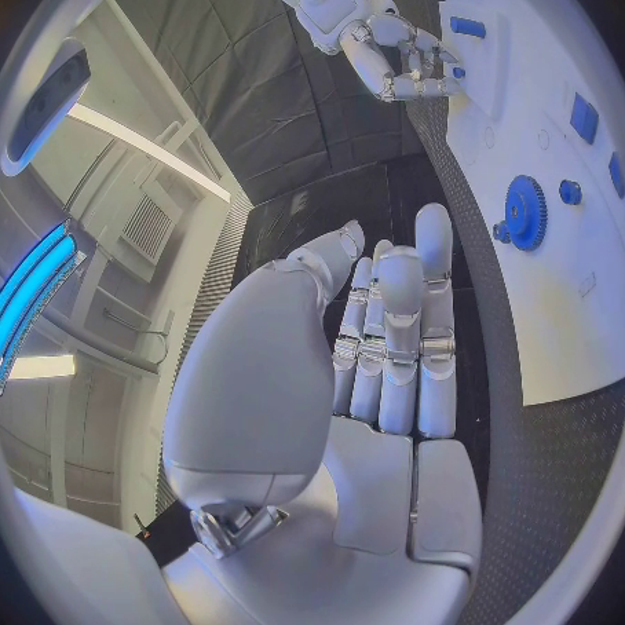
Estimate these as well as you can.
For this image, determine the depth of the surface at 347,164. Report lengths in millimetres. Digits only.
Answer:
1015
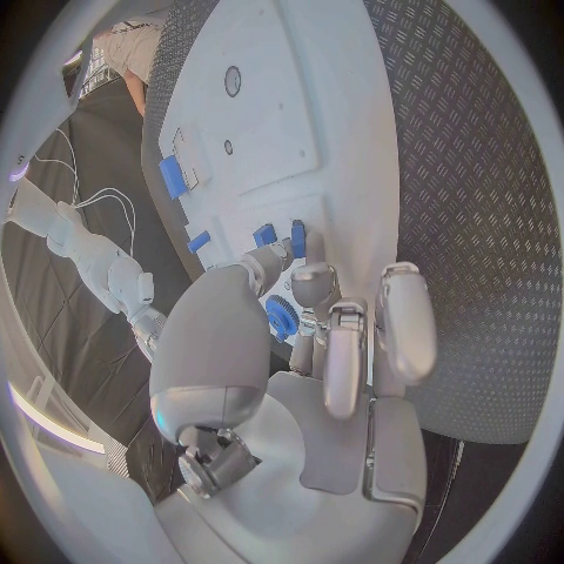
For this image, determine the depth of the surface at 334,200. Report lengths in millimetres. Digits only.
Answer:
109
